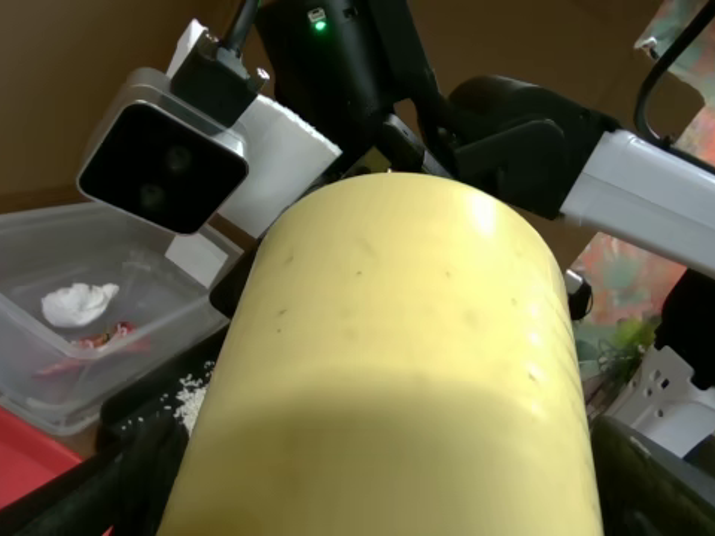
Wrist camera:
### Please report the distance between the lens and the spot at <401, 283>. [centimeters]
6.8 cm.

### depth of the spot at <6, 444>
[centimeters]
40.8 cm.

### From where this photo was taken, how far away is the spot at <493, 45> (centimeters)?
76.7 cm.

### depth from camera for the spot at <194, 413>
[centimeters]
53.0 cm.

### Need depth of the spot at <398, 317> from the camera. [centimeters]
6.5 cm.

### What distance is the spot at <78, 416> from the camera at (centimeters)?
45.5 cm.

